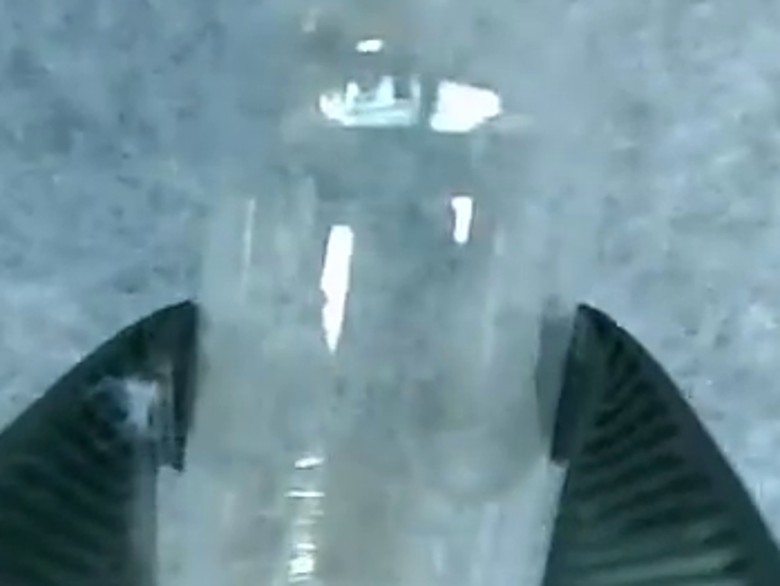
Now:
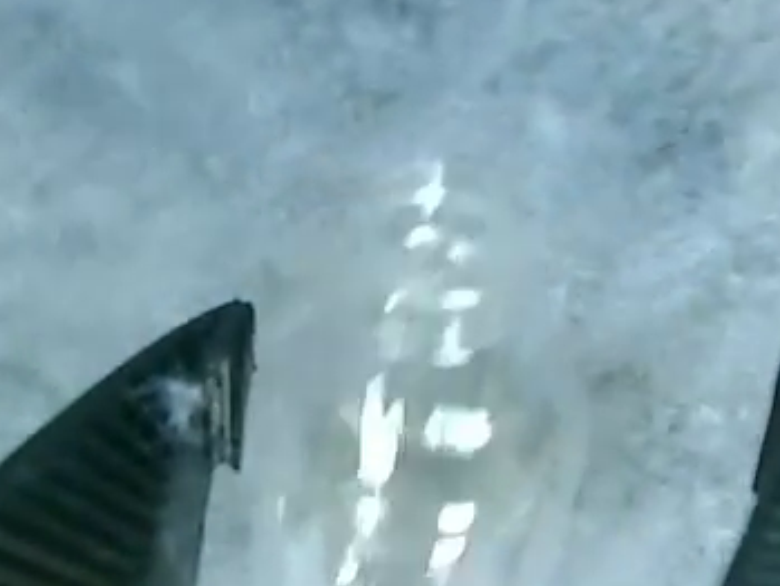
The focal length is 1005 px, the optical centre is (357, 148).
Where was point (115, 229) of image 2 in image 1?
[101, 111]
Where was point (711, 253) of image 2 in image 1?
[758, 100]
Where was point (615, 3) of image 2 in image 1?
out of view
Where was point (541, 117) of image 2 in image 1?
out of view
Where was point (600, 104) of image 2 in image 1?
out of view
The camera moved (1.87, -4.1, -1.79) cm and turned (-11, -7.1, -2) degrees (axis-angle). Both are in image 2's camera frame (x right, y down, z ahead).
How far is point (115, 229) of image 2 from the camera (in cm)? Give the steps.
Same point in image 1: (101, 111)
Lens distortion: small
Corrected for the turn = (101, 111) rotated by (11, 7.1, 2) degrees = (230, -90)
Shift in y = -90 - 229 = -319 px
Pixels from centre = -90 - 148 = -238 px
Depth = (focal length · move down - pixels from centre · move ahead) / shift = (1005 · (-4.1) - (-238) · (-1.79)) / (-319) = (-4120.5 - 426.02) / (-319) = -4546.52 / (-319) = 14.3 cm
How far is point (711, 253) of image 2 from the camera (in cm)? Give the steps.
Same point in image 1: (758, 100)
Lens distortion: small
Corrected for the turn = (758, 100) rotated by (11, 7.1, 2) degrees = (930, -89)
Shift in y = -89 - 253 = -342 px
Pixels from centre = -89 - 148 = -237 px
Depth = (focal length · move down - pixels from centre · move ahead) / shift = (1005 · (-4.1) - (-237) · (-1.79)) / (-342) = (-4120.5 - 424.23) / (-342) = -4544.73 / (-342) = 13.3 cm
